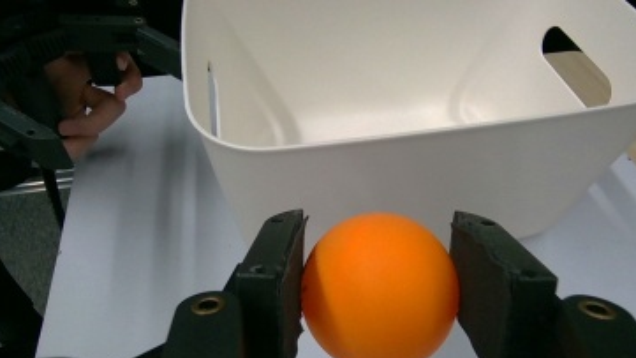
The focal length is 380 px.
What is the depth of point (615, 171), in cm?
35.8
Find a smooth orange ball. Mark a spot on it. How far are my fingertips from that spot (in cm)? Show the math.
Where the fingertips would meet: at (369, 234), depth ≈ 11.2 cm
Smooth orange ball: at (377, 291), depth ≈ 8.2 cm
Forward = object depth - fingertip depth = 8.2 - 11.2 = -3.0 cm
Right of the fingertips ≈ -0.1 cm
Down from the fingertips ≈ 1.1 cm
Straight-line distance = √(forward² + right² + down²) = √((-3.0)² + (-0.1)² + 1.1²) = 3.2 cm
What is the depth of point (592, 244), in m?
0.313
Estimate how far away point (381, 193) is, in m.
0.202
